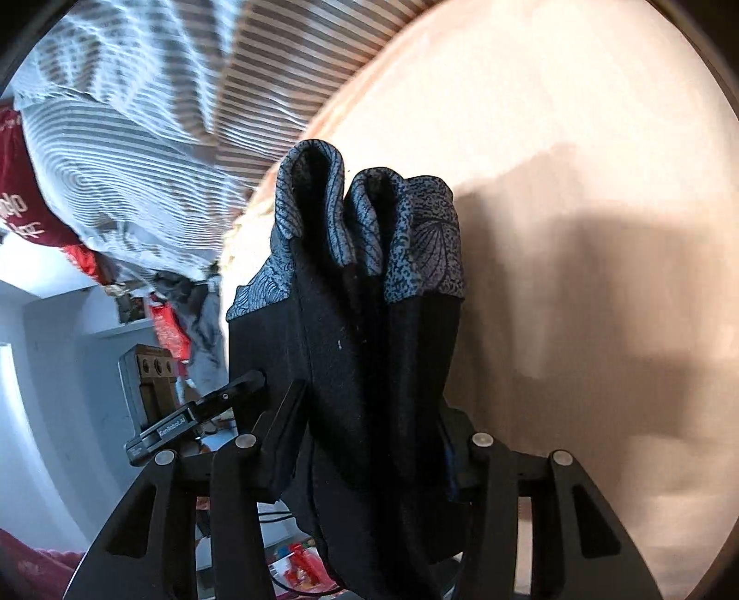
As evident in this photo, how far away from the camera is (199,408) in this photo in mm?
204

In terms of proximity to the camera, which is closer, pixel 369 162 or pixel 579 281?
pixel 579 281

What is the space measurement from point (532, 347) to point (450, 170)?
11.4 cm

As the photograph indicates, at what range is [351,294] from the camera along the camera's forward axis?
0.089 meters

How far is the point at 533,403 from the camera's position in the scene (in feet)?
0.405

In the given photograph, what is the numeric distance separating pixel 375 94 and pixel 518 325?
22.3 cm

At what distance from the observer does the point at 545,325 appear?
118 mm

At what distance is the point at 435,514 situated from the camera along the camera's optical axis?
3.27 inches

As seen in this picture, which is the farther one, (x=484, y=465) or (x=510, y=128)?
(x=510, y=128)

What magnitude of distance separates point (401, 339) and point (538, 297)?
3.28 inches

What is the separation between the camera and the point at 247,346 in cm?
25.4

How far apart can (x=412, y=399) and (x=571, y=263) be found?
9.7cm

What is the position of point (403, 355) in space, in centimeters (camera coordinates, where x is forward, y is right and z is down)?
(8.5, 1.2, 1.2)

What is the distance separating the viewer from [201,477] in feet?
0.201

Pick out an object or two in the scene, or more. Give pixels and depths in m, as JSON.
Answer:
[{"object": "patterned cuffs", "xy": [370, 226], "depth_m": 0.093}]

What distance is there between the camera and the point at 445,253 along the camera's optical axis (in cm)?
10.0

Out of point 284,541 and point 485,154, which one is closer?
point 485,154

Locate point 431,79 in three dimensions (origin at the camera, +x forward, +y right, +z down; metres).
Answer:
(0.148, 0.048, -0.170)
